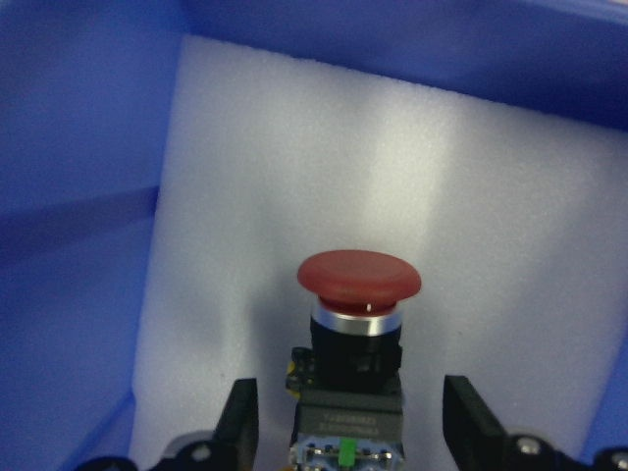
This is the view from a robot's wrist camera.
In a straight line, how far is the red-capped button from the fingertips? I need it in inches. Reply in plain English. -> That's about 2.0 inches.
